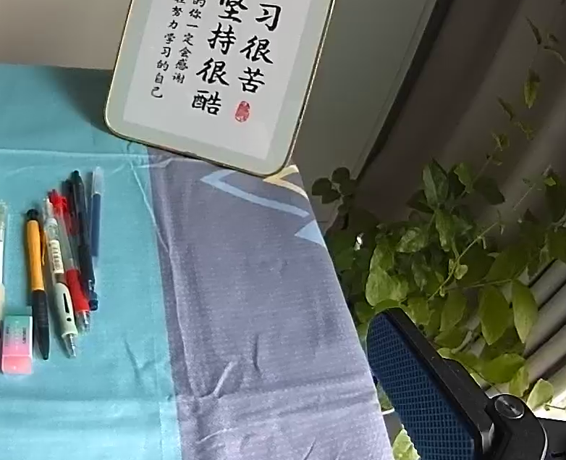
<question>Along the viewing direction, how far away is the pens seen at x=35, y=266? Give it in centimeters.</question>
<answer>28.9</answer>
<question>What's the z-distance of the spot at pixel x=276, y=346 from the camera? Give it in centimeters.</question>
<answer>32.8</answer>
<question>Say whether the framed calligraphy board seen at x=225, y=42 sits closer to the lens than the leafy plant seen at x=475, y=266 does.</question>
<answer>Yes</answer>
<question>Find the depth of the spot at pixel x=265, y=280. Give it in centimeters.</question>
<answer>36.8</answer>
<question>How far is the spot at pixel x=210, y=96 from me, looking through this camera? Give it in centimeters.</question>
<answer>42.0</answer>
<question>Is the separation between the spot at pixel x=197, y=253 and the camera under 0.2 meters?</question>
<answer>No</answer>
